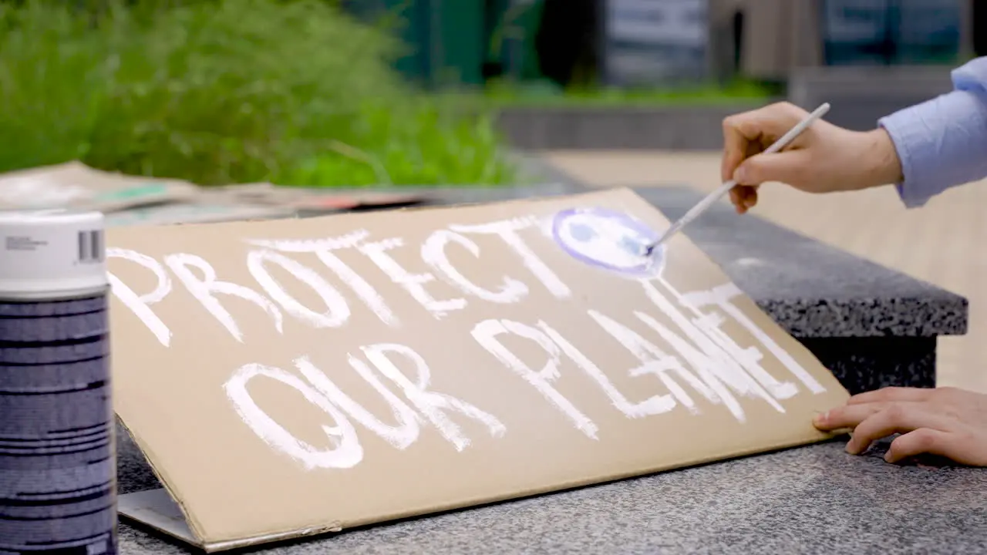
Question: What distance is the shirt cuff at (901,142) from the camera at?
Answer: 155.8 centimeters

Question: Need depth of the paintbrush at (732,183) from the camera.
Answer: 156.8 centimeters

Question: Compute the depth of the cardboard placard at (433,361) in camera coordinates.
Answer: 138.4 centimeters

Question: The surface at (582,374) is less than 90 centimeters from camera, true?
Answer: no

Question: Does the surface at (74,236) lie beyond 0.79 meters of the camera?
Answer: yes

